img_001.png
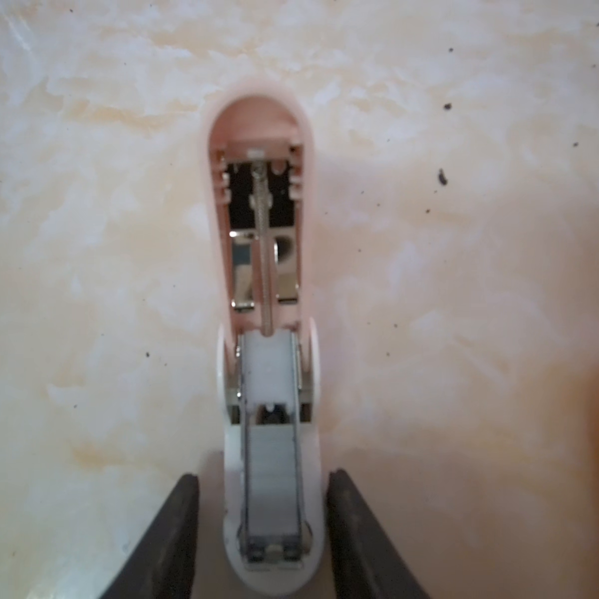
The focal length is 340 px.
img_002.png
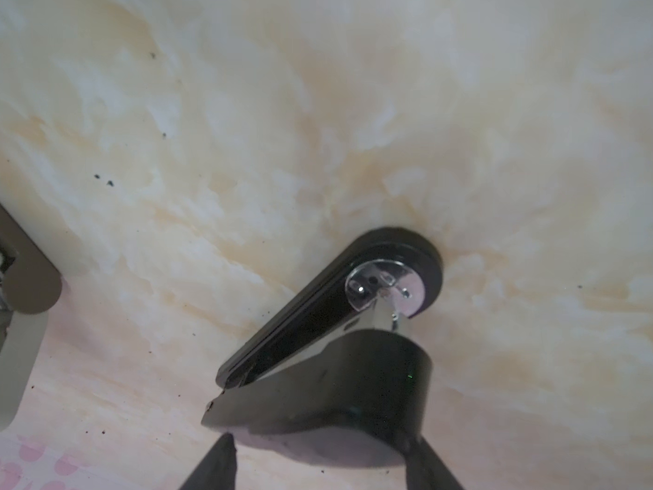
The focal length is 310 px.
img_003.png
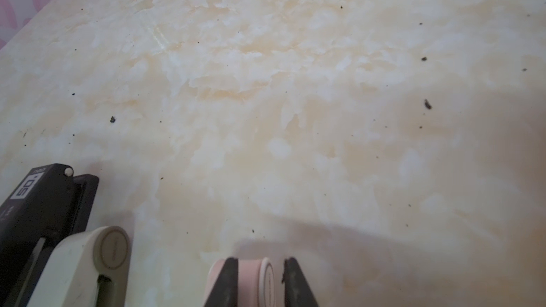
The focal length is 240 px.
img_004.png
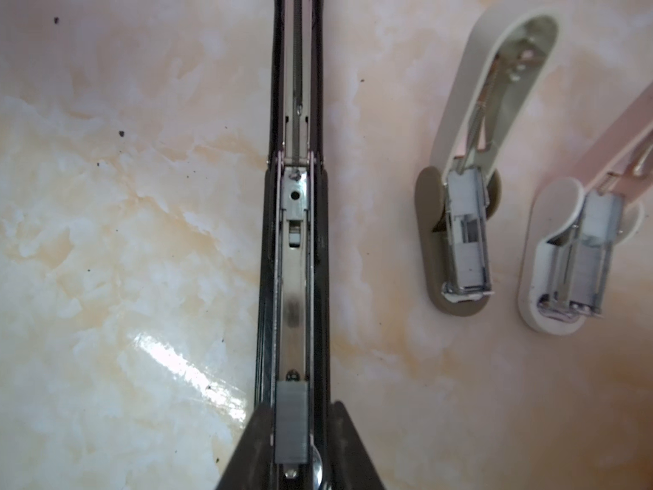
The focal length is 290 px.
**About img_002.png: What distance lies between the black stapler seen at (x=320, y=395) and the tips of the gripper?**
2.5 cm.

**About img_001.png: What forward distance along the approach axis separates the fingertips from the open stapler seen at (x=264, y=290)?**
1.3 cm.

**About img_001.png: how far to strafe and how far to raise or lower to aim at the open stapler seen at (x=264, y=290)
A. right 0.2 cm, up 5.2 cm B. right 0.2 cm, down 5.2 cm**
A. right 0.2 cm, up 5.2 cm

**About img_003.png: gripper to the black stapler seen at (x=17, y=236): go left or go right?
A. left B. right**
A. left

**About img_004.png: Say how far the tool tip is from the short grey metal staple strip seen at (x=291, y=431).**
0.8 cm.

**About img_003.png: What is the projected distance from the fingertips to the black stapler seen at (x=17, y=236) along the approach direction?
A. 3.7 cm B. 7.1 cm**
A. 3.7 cm

